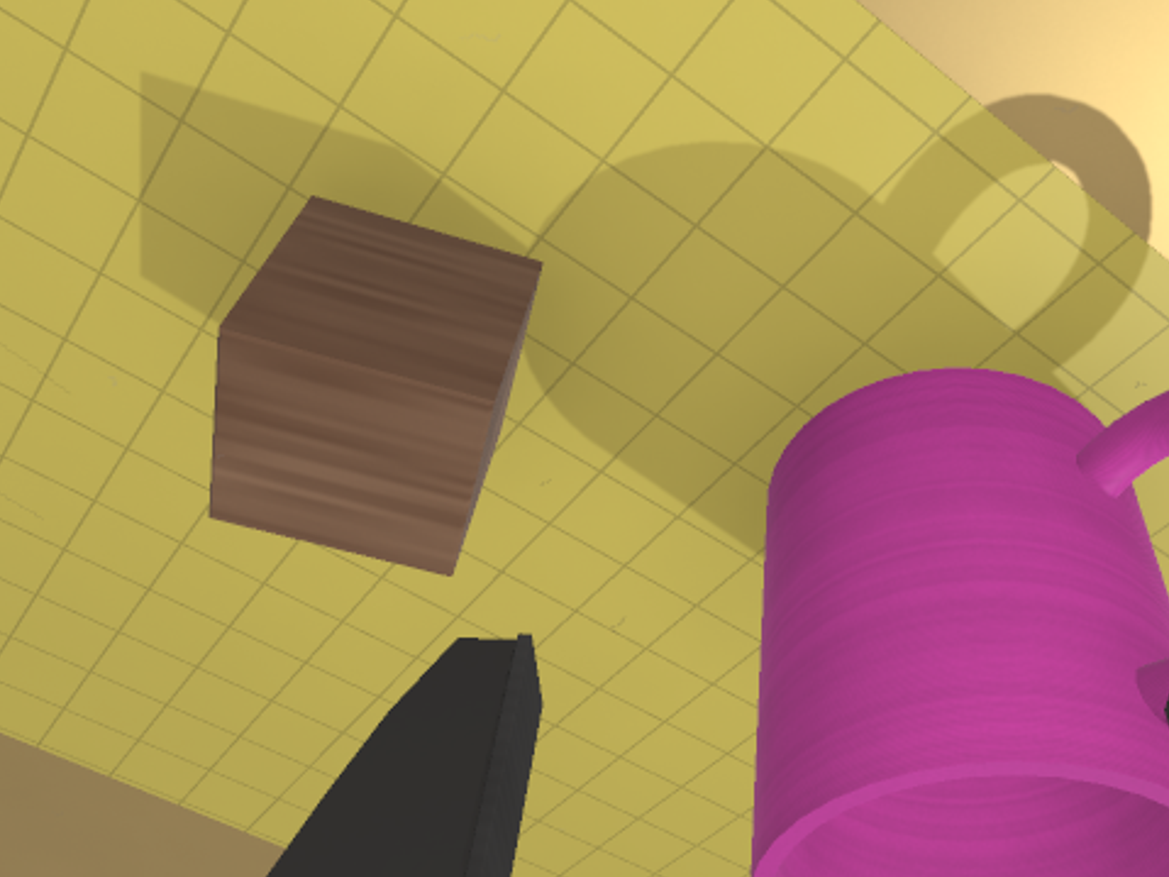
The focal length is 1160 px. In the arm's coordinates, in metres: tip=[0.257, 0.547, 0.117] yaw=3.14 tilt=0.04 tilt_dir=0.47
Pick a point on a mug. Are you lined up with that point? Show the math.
Mug: at (996, 658)
Going straight down, the gripper lands at: (837, 178)
Gap right in the image ≈ 0.023 m
Gap up in the image ≈ -0.039 m
Image right, in the arm's axes = (cos(yaw), sin(yaw)) = (cos(3.14), sin(3.14)) = (-1.000, 0.002)
Image up, in the arm's axes = (-sin(yaw), cos(yaw)) = (-0.002, -1.000)
Move = gap right * image right + gap up * image up = 0.023 * (-1.000, 0.002) + (-0.039) * (-0.002, -1.000) = (-0.023, 0.039) m
Goal = tip + move = (0.257, 0.547) + (-0.023, 0.039) = (0.234, 0.586) m
Length of the move = sqrt((-0.023)^2 + 0.039^2) = 0.045 m
Lined up (within 0.02 m)? 0.045 >= 0.02, so no
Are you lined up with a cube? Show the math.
Cube: at (367, 384)
Going straight down, the gripper lands at: (837, 178)
Gap right in the image ≈ -0.069 m
Gap up in the image ≈ -0.014 m
Image right, in the arm's axes = (cos(yaw), sin(yaw)) = (cos(3.14), sin(3.14)) = (-1.000, 0.002)
Image up, in the arm's axes = (-sin(yaw), cos(yaw)) = (-0.002, -1.000)
Move = gap right * image right + gap up * image up = -0.069 * (-1.000, 0.002) + (-0.014) * (-0.002, -1.000) = (0.069, 0.014) m
Goal = tip + move = (0.257, 0.547) + (0.069, 0.014) = (0.326, 0.561) m
Length of the move = sqrt(0.069^2 + 0.014^2) = 0.070 m
Lined up (within 0.02 m)? 0.070 >= 0.02, so no
